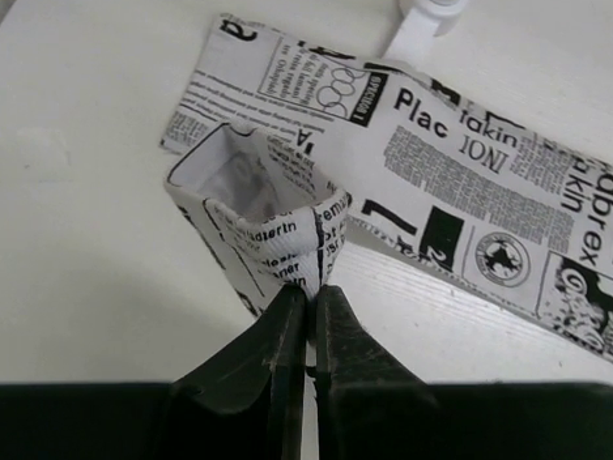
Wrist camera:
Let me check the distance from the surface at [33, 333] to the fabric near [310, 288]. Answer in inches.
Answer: Approx. 11.9 in
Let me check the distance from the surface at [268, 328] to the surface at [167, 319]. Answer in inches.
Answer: Approx. 11.5 in
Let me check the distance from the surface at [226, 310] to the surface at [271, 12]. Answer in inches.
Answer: Approx. 10.2 in
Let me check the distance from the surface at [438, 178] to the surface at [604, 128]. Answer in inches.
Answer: Approx. 7.1 in
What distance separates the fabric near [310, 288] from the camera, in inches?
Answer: Approx. 5.6 in
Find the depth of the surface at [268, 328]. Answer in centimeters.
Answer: Approx. 10.5 cm
